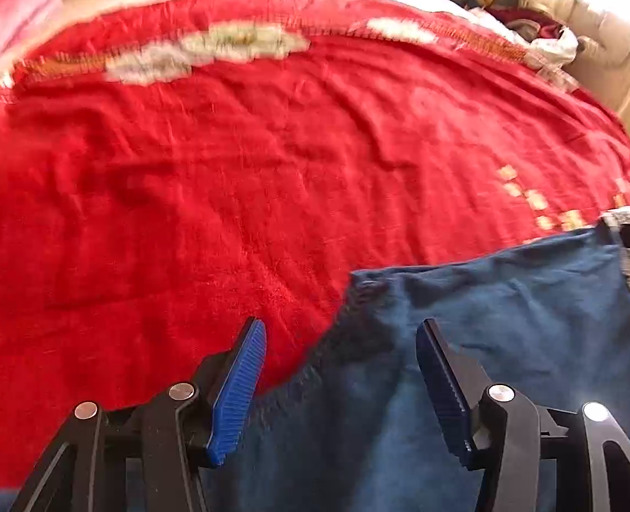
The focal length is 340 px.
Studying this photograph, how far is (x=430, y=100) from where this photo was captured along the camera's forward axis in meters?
0.270

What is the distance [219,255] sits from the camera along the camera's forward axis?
0.158m

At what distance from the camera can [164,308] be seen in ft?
0.459

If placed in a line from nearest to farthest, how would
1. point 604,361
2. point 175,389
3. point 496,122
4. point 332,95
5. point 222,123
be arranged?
point 175,389 → point 604,361 → point 222,123 → point 332,95 → point 496,122

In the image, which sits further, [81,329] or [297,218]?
[297,218]

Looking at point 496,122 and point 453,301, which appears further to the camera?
point 496,122

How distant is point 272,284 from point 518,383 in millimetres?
121

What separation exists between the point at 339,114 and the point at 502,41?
16.42 inches

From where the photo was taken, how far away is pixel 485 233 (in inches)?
7.58

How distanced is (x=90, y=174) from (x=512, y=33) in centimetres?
162.9

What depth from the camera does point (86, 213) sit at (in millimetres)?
158

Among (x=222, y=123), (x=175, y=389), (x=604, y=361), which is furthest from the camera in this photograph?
(x=222, y=123)

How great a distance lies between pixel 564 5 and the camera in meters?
1.003

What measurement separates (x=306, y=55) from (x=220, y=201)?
0.199 meters

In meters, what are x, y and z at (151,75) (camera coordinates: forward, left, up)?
(0.243, 0.147, 0.155)

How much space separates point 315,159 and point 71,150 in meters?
0.165

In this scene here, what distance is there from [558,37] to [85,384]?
5.770ft

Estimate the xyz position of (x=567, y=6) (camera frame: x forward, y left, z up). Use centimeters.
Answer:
(100.1, -125.3, 126.4)

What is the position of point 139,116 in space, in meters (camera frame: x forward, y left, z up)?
(0.200, 0.124, 0.094)

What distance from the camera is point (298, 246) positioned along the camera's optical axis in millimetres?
168

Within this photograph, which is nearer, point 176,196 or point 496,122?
point 176,196

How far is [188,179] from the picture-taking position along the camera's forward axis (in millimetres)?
178

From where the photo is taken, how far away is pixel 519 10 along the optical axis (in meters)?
1.113
